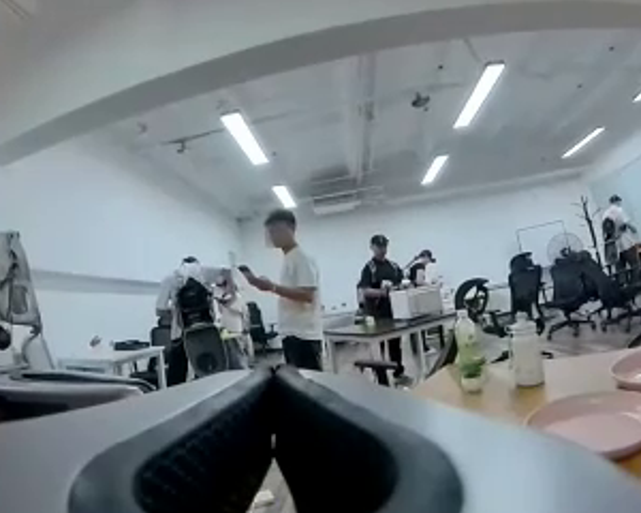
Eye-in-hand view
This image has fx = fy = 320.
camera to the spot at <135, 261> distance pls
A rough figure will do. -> 11 ft
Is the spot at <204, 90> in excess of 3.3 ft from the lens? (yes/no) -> Yes
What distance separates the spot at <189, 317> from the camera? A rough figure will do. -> 8 ft
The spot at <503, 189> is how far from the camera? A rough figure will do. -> 19 ft
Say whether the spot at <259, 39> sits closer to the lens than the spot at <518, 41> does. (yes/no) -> Yes
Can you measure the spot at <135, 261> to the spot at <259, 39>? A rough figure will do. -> 10 ft
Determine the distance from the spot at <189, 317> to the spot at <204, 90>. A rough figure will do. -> 6 ft
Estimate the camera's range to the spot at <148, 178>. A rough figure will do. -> 12 ft
